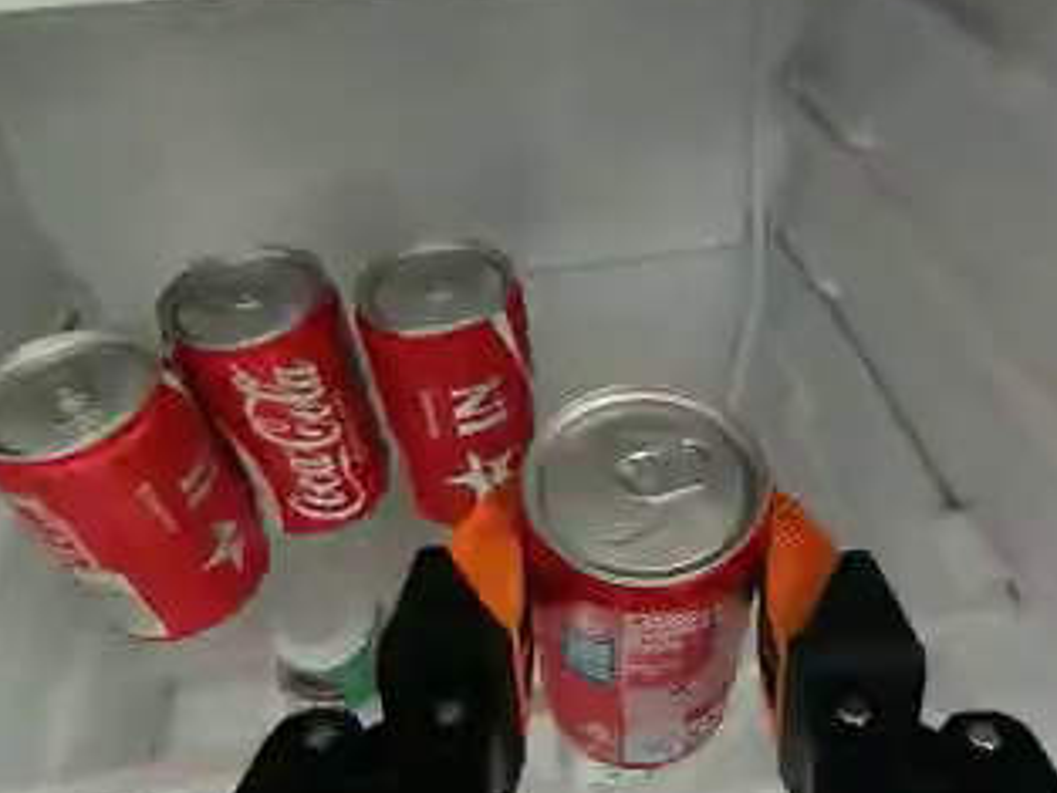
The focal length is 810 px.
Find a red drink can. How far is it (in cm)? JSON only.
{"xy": [643, 679], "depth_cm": 14.6}
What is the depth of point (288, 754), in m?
0.119
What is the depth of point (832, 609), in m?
0.137
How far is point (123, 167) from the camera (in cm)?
38.5
